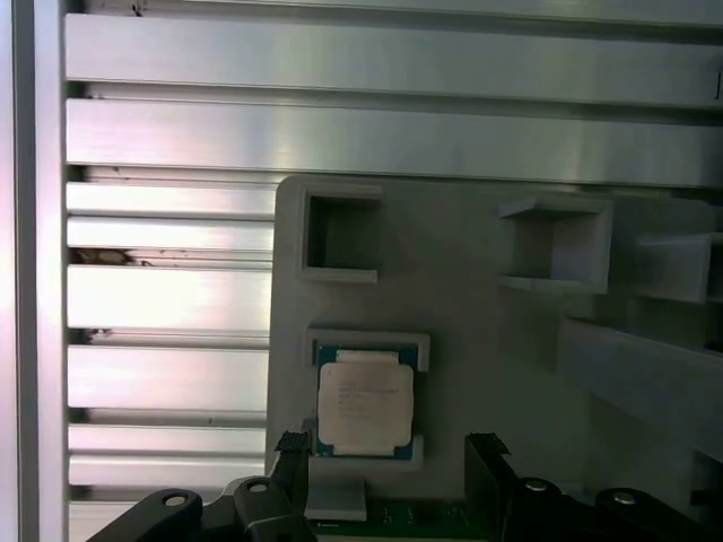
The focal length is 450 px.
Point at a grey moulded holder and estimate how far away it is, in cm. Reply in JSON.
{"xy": [340, 213], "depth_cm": 21.3}
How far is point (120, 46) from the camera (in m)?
0.211
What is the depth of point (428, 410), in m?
0.220
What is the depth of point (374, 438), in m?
0.204
